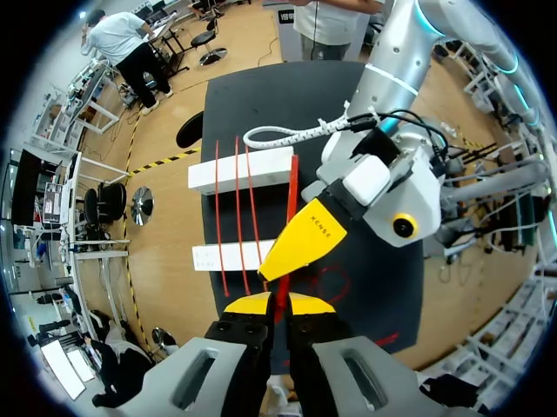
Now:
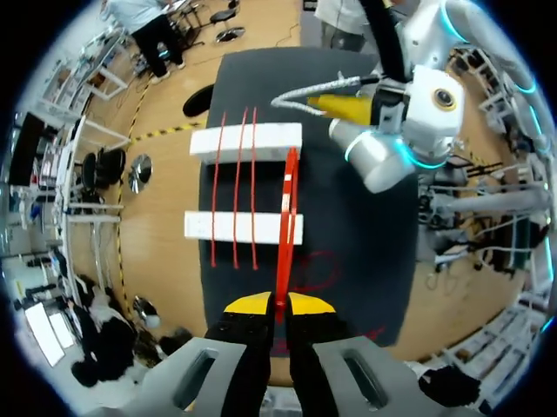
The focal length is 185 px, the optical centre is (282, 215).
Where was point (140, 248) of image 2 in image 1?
[151, 279]
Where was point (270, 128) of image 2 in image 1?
[262, 155]
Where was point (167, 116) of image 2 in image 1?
[161, 146]
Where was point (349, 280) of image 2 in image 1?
[360, 290]
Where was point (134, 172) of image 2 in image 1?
[136, 205]
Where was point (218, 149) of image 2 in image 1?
[216, 180]
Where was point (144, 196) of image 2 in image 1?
[148, 228]
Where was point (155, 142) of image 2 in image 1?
[153, 173]
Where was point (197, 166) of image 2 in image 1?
[197, 196]
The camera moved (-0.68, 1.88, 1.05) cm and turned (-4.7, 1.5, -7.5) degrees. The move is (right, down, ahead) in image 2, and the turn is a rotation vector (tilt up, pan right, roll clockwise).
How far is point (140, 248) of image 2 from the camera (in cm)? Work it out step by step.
Match in image 1: (151, 279)
Lens distortion: too large to triangulate
Depth ≈ 133.7 cm
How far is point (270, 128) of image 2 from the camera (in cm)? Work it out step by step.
Match in image 1: (262, 155)
Lens distortion: too large to triangulate
Depth ≈ 39.6 cm
